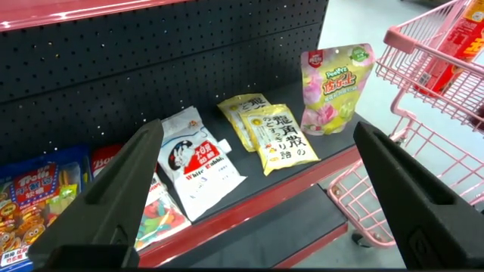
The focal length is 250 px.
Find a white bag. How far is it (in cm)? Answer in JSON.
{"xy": [202, 173], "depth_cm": 48.8}
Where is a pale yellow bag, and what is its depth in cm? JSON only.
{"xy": [277, 138], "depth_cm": 56.3}
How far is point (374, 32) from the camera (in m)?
1.955
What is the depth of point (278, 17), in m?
0.599
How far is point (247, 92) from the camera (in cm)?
69.9
